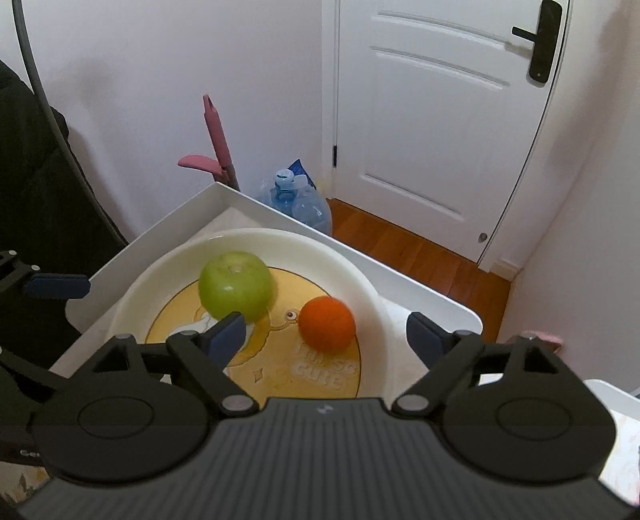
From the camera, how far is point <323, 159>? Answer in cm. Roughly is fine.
Close to 134 centimeters.
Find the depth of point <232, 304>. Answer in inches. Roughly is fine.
The camera is 7 inches from point <232, 304>.
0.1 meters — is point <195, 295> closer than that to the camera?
no
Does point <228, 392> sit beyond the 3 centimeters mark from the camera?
yes
